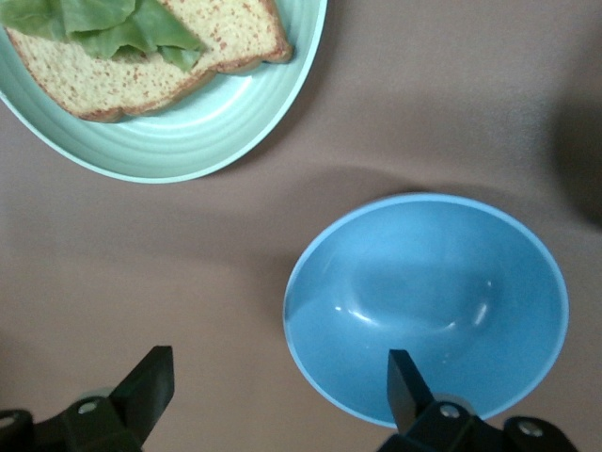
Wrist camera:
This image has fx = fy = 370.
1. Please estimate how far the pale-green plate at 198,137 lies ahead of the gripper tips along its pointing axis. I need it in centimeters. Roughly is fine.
6 centimeters
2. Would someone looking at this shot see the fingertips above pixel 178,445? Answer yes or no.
yes
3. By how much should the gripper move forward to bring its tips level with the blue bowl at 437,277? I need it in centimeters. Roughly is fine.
6 centimeters
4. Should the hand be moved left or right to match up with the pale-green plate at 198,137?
left
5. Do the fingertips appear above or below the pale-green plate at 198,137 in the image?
below
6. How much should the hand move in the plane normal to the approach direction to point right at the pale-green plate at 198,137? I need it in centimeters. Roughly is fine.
5 centimeters left / 11 centimeters up
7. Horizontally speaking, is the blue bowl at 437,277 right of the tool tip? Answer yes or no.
yes
